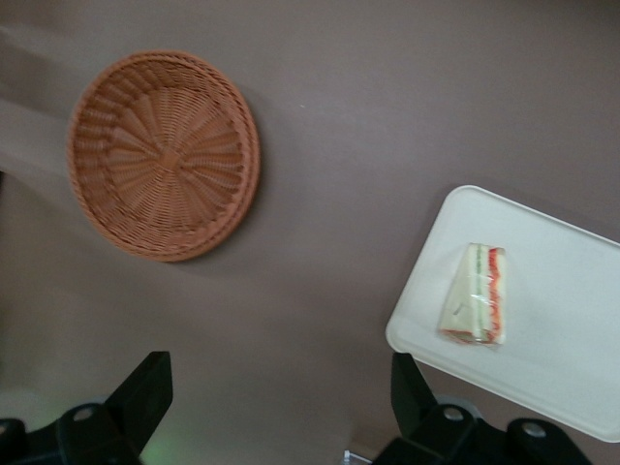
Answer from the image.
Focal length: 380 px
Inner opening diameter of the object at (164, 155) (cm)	27.4
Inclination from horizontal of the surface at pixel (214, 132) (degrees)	2
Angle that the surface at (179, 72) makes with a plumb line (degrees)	32
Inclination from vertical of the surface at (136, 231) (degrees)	38
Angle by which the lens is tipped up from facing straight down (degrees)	10
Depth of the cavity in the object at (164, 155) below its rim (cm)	4.2
